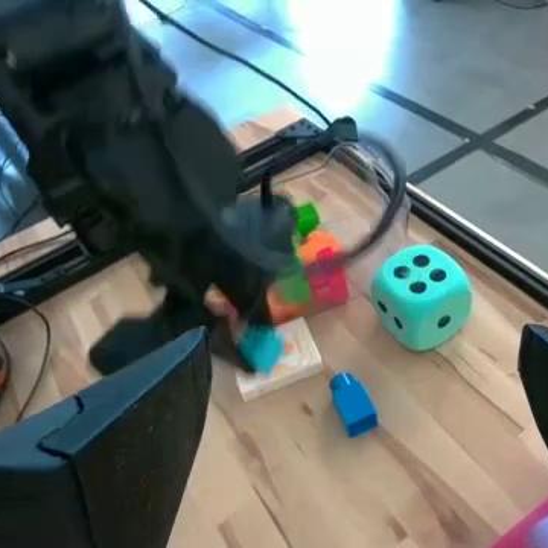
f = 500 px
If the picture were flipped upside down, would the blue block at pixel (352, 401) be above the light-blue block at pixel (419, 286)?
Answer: yes
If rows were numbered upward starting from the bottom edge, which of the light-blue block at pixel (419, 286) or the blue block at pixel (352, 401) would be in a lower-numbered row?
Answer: the blue block
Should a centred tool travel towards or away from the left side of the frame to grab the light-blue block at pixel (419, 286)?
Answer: away from
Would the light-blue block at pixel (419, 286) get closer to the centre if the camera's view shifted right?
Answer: yes
